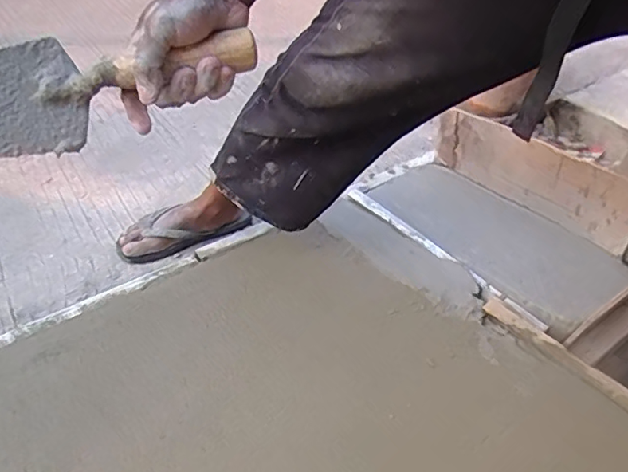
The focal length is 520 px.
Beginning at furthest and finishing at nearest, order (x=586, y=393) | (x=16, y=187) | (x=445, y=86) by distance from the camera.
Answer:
1. (x=16, y=187)
2. (x=586, y=393)
3. (x=445, y=86)

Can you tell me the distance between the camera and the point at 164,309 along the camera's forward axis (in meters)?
0.822

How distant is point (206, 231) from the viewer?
3.075 ft

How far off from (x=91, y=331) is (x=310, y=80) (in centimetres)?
50.6

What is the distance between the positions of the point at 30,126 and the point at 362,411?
0.510 m

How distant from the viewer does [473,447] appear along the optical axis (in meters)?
0.645

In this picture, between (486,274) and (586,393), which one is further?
(486,274)

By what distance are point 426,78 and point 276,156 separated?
0.853 feet

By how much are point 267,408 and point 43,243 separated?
1.819 feet

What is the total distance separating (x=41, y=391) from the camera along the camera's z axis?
691 mm

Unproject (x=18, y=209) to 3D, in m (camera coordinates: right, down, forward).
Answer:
(-0.603, -0.055, 1.005)

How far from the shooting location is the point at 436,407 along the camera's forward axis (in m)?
0.680

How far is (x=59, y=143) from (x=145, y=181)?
65.3cm

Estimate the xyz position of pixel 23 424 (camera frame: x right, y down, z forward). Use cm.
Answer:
(-38.6, 25.1, 64.6)

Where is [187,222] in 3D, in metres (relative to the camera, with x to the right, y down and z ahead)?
(-0.231, -0.025, 0.925)

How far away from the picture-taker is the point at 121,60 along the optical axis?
0.401 meters

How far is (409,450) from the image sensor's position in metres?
0.636

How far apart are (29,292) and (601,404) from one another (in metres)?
0.871

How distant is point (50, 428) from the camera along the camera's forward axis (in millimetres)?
646

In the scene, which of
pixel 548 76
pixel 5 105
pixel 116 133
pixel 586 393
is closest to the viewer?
pixel 5 105

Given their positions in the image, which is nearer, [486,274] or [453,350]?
[453,350]

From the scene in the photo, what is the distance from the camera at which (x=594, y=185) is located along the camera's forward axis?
92.5 centimetres
